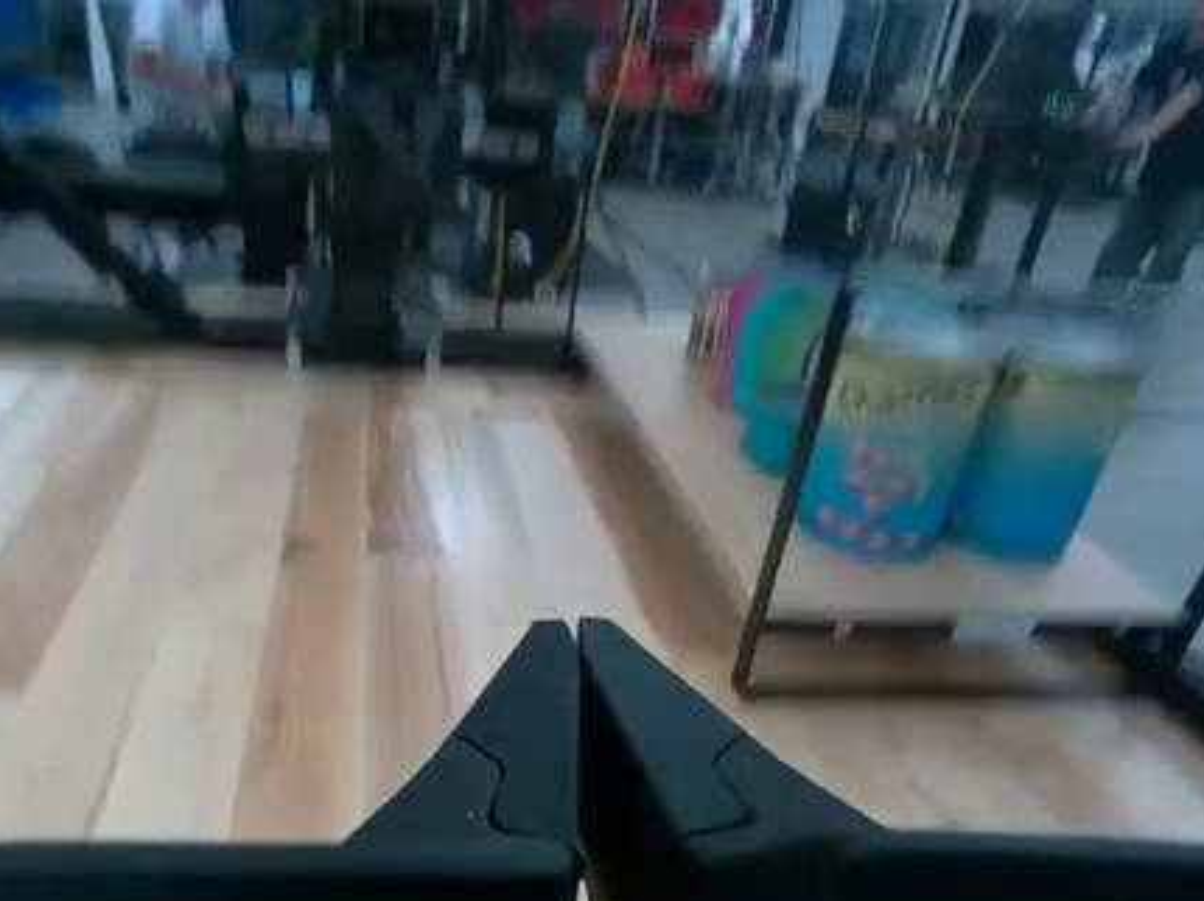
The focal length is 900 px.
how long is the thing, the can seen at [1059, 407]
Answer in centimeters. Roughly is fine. Estimated 11 cm.
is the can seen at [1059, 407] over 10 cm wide no
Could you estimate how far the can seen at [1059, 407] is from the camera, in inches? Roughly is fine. About 15 in from the camera.
